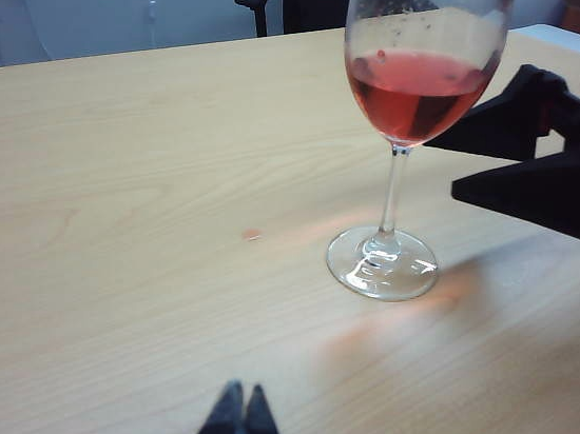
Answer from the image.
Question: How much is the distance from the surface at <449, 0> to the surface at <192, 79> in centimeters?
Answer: 47.9 centimetres

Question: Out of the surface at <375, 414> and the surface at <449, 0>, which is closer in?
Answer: the surface at <449, 0>

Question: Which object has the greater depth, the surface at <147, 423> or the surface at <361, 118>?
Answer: the surface at <361, 118>

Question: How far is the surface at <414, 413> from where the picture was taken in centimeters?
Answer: 23.8 centimetres

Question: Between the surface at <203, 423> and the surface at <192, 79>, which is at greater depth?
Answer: the surface at <192, 79>

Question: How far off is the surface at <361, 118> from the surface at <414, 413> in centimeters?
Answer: 35.8 centimetres

